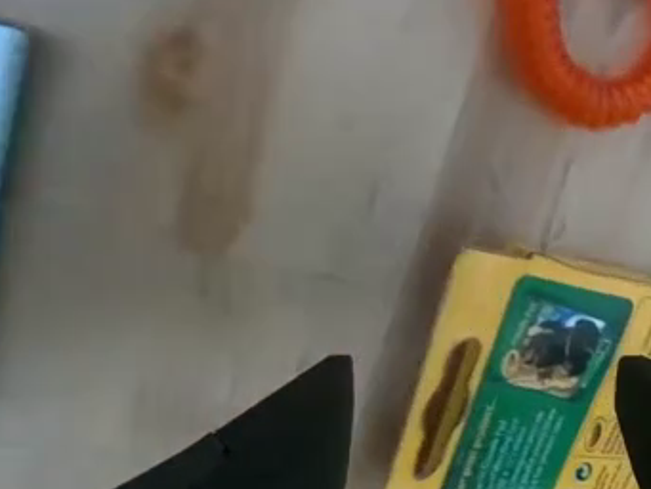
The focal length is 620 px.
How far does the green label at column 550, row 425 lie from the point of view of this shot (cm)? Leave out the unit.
13.6
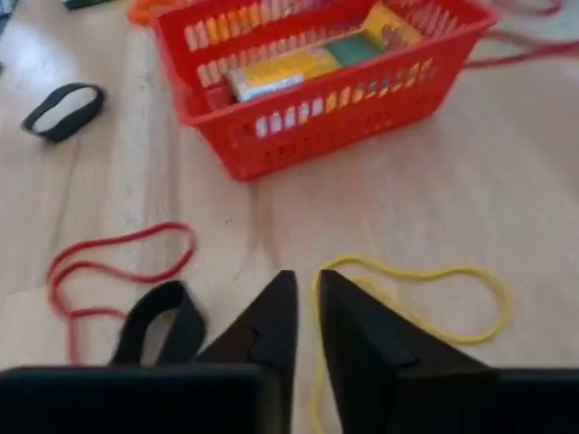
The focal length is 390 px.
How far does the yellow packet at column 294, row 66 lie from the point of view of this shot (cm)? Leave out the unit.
24.7
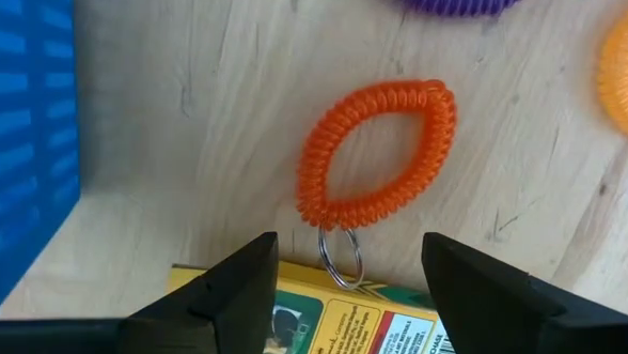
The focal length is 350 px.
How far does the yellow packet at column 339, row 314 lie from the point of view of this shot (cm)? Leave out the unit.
11.9
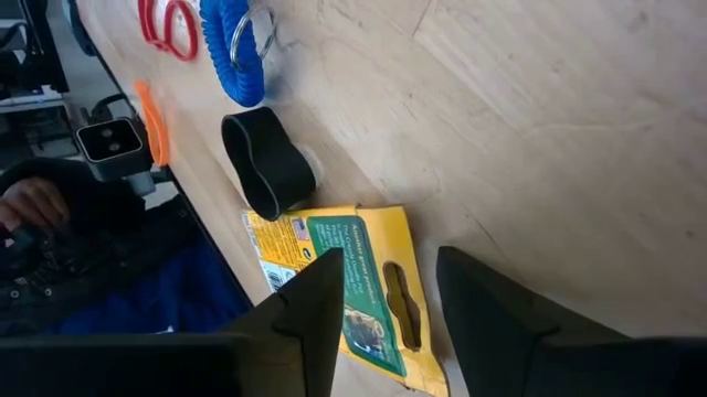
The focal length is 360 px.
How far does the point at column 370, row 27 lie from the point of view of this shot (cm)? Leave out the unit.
9.6
